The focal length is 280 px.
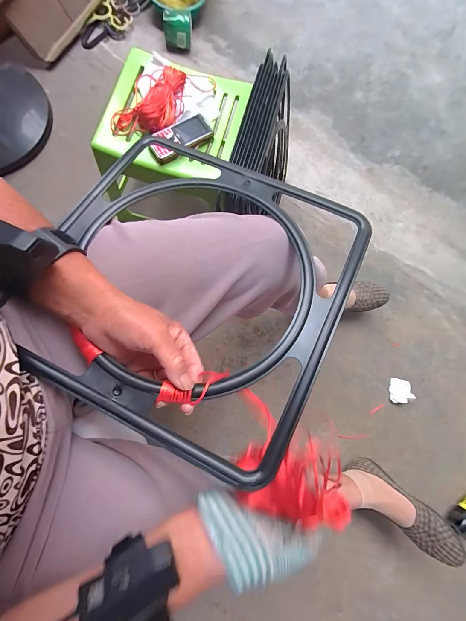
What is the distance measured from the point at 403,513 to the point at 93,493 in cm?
63.0

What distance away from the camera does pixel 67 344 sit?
29.5cm

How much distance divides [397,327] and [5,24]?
1404 mm

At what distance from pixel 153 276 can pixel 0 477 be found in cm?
21.3

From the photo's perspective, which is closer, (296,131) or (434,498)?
(434,498)

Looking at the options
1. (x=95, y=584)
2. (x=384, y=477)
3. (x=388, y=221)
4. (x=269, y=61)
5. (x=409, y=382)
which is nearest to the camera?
(x=95, y=584)

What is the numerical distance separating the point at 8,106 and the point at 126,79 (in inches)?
19.65

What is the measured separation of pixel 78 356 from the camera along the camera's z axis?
0.29 metres

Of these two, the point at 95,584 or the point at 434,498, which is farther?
the point at 434,498

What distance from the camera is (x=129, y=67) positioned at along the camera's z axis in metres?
0.63

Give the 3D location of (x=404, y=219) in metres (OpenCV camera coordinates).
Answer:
(0.534, -0.284, 0.882)

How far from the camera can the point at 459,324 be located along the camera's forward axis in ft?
2.71

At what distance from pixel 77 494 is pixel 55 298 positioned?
220 millimetres

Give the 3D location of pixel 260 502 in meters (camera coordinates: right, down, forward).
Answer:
(0.027, 0.184, 0.271)

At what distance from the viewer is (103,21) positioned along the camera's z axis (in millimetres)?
973

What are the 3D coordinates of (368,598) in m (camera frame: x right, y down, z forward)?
(0.330, 0.701, 0.688)

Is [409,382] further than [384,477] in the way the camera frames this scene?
Yes

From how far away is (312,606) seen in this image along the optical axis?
67.3 centimetres

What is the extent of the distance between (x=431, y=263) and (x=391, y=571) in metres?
0.84

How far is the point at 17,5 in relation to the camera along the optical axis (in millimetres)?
805

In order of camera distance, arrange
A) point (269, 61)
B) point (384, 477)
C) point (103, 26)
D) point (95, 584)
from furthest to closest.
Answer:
point (103, 26) → point (384, 477) → point (269, 61) → point (95, 584)

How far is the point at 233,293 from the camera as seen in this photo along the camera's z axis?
32.6 centimetres

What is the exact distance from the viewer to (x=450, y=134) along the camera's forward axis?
903 millimetres
